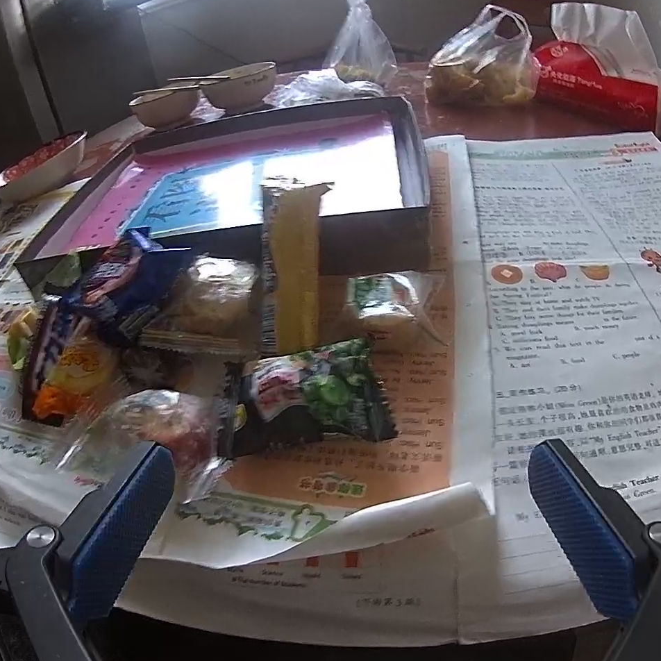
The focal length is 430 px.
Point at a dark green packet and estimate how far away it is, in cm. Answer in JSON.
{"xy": [316, 394], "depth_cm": 15.6}
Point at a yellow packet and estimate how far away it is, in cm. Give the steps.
Location: (289, 205)
Endpoints: (262, 266), (318, 266)
Apparent size = 318 - 262 = 56 px
Physical size ≈ 2.6 cm
Distance from the camera = focal length · physical size / apparent size = 430 · 2.6 / 56 = 20.0 cm
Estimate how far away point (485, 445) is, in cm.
15.9
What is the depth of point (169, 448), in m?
0.145
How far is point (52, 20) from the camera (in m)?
0.672
